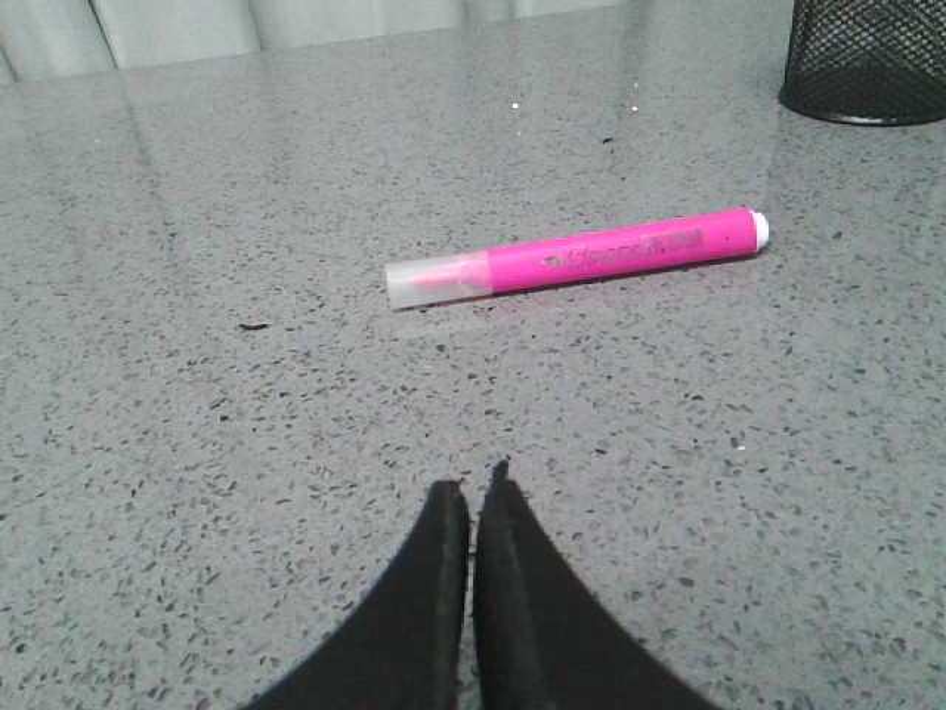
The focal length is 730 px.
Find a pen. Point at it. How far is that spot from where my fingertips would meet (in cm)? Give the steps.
Where the fingertips would meet: at (471, 533), depth ≈ 11.6 cm
Pen: at (736, 232), depth ≈ 24.8 cm
Ahead = object depth − fingertip depth = 24.8 − 11.6 = 13.2 cm
Right of the fingertips ≈ 8.9 cm
Down from the fingertips ≈ -6.4 cm
Total distance = √(ahead² + right² + down²) = √(13.2² + 8.9² + (-6.4)²) = 17.2 cm
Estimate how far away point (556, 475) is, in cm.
18.1
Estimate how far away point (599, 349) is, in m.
0.221
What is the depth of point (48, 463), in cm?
20.3
